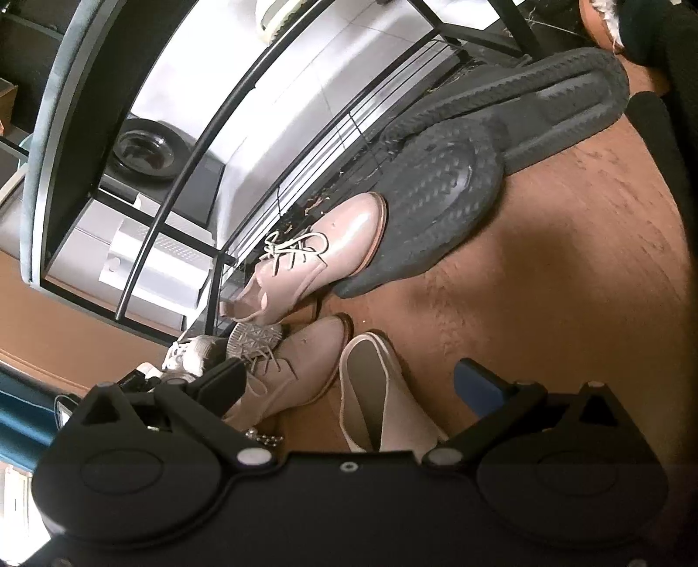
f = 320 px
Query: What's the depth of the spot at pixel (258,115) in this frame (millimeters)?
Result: Around 1526 mm.
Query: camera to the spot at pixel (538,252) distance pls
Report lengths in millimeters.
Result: The spot at pixel (538,252) sits about 261 mm away.
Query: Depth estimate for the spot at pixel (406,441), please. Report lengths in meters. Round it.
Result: I'd estimate 0.23 m.
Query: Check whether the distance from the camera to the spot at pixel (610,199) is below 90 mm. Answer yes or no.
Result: No.
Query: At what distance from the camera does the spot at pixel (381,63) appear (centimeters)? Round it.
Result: It's about 71 cm away.
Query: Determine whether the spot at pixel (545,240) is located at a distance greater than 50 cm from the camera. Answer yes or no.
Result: No.
